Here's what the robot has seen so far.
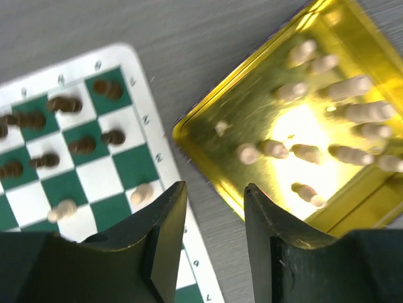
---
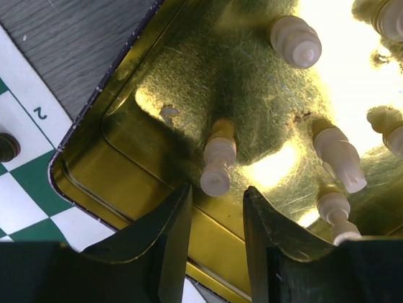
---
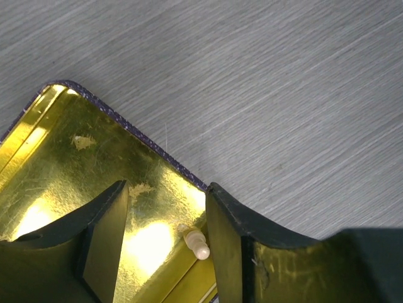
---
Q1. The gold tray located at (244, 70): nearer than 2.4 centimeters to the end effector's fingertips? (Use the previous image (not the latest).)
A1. no

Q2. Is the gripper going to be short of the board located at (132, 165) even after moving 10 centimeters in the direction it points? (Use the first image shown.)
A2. no

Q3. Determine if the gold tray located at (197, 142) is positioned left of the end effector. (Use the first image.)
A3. yes

